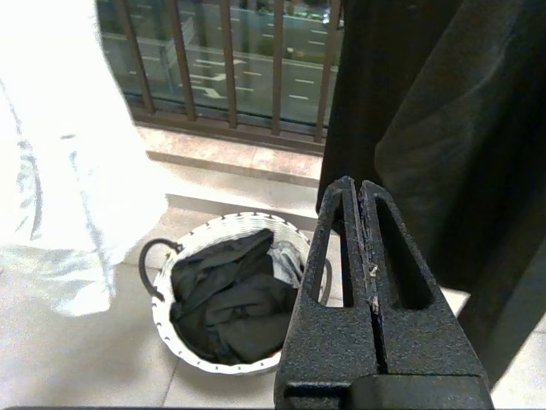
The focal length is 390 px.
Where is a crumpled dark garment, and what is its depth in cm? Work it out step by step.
Pixel: (226, 303)
Endpoints: (174, 327), (284, 282)
Size in pixels = √((284 - 174)² + (327 - 282)²) = 119 px
Actual size ≈ 25.4 cm
Distance from the camera = focal length · actual size / size in pixels = 390 · 25.4 / 119 = 83.2 cm
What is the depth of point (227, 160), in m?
1.129
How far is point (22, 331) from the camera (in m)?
1.056
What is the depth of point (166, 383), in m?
1.009
